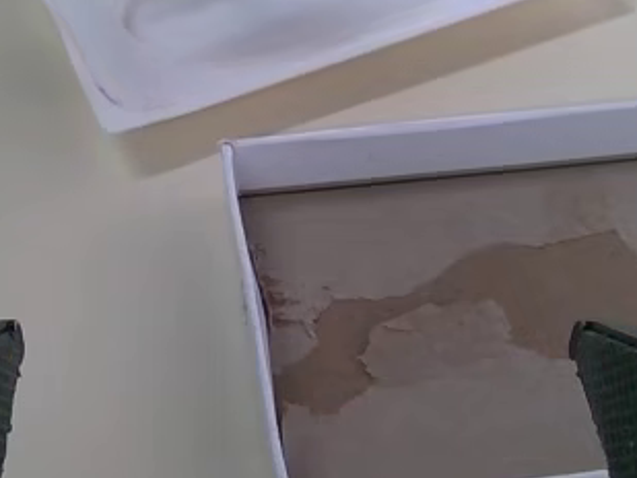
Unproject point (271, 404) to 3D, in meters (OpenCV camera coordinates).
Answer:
(-0.011, 0.036, 0.177)

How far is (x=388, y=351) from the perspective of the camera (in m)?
0.206

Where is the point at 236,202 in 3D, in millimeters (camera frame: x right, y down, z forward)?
(-21, -9, 208)

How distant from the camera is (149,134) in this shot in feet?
0.775

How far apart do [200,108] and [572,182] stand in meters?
0.110

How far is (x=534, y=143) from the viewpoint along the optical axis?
236mm

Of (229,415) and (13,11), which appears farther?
(13,11)

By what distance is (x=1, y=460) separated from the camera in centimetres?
8.8

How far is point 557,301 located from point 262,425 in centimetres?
8.7

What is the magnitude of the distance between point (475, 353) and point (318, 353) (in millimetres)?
40

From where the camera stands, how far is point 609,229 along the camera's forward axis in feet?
0.780

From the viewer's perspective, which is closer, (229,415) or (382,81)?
(229,415)

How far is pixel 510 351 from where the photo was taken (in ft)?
0.691

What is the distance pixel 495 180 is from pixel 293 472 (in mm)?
108

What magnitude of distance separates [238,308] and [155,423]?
0.036 metres

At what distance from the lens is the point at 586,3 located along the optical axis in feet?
0.963

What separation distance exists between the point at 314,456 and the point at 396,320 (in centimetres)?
4.6

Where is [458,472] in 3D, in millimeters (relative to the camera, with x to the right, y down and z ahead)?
(32, 53, 186)

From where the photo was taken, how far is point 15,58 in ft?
0.814

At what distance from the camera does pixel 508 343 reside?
0.212 meters

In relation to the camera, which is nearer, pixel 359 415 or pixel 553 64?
pixel 359 415
